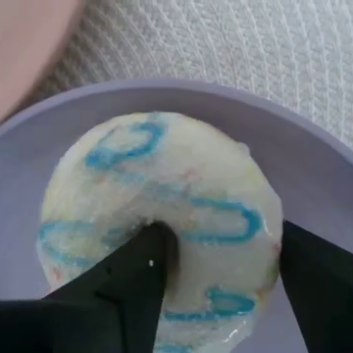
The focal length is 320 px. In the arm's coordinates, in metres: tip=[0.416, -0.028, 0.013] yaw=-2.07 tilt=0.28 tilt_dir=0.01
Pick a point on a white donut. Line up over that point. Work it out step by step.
White donut: at (206, 263)
Going straight down, the gripper lands at: (221, 233)
Gap right in the picture ≈ -0.004 m
Gap up in the picture ≈ -0.005 m
Picture right, in the arm's axes = (cos(yaw), sin(yaw)) = (cos(-2.07), sin(-2.07)) = (-0.479, -0.878)
Picture up, in the arm's axes = (-sin(yaw), cos(yaw)) = (0.878, -0.479)
Move = gap right · picture right + gap up · picture up = -0.004 · (-0.479, -0.878) + (-0.005) · (0.878, -0.479) = (-0.002, 0.006) m
Target = tip + move = (0.416, -0.028) + (-0.002, 0.006) = (0.414, -0.022) m
Distance to move = √((-0.002)² + 0.006²) = 0.006 m
Lined up already (within 0.02 m)? 0.006 < 0.02, so yes
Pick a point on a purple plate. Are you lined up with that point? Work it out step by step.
Purple plate: at (347, 210)
Going straight down, the gripper lands at: (221, 233)
Gap right in the picture ≈ 0.042 m
Gap up in the picture ≈ 0.008 m
Picture right, in the arm's axes = (cos(yaw), sin(yaw)) = (cos(-2.07), sin(-2.07)) = (-0.479, -0.878)
Picture up, in the arm's axes = (-sin(yaw), cos(yaw)) = (0.878, -0.479)
Move = gap right · picture right + gap up · picture up = 0.042 · (-0.479, -0.878) + 0.008 · (0.878, -0.479) = (-0.013, -0.041) m
Target = tip + move = (0.416, -0.028) + (-0.013, -0.041) = (0.403, -0.069) m
Distance to move = √((-0.013)² + (-0.041)²) = 0.043 m
Lined up (within 0.02 m)? 0.043 ≥ 0.02, so no
